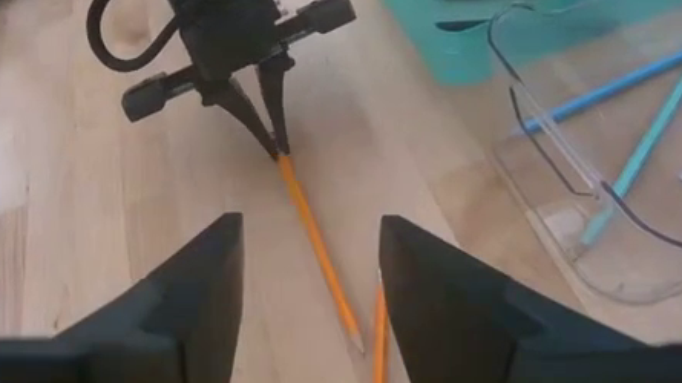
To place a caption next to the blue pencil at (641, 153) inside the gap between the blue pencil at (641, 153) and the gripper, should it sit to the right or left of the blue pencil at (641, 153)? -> left
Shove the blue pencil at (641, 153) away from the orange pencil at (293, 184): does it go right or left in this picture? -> right
